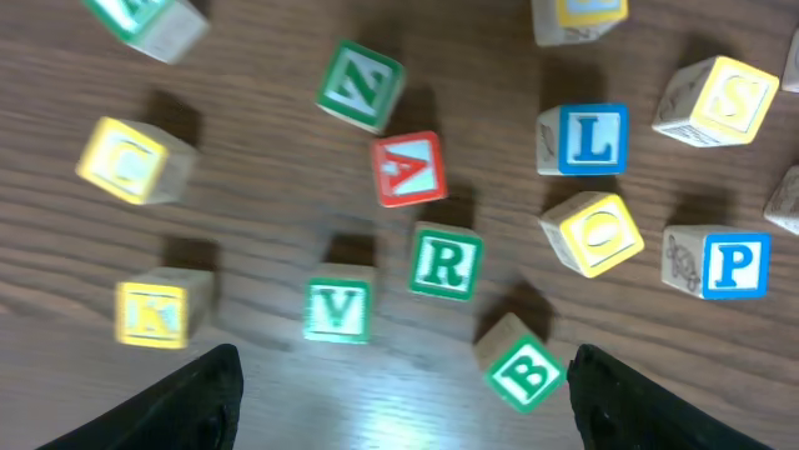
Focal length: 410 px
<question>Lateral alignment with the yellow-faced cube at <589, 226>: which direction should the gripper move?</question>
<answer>Right</answer>
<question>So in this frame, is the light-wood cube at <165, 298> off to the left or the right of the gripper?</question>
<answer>Left</answer>
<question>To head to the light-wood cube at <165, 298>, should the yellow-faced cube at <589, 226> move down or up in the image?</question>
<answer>Down</answer>
